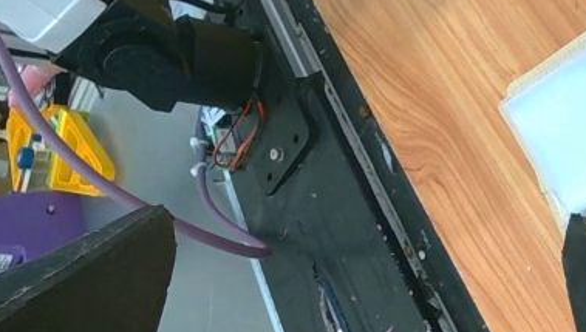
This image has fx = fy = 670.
I'd like the distance from the camera to the surface at <476, 283>. Tell me briefly.
Answer: That's 32.9 cm.
If you measured from the camera, would the surface at <458, 132> or the surface at <367, 102> be closer? Tell me briefly.
Answer: The surface at <458, 132>, it seems.
Depth to the surface at <532, 176>, please. Tell me briefly.
Answer: The depth is 30.4 cm.
I'd like the distance from the camera to the surface at <344, 207>. Tell me briefly.
Answer: That's 42.5 cm.
Can you tell me which is farther away, the surface at <149, 138> or the surface at <580, 127>? Tell me briefly.
Answer: Looks like the surface at <149, 138>.
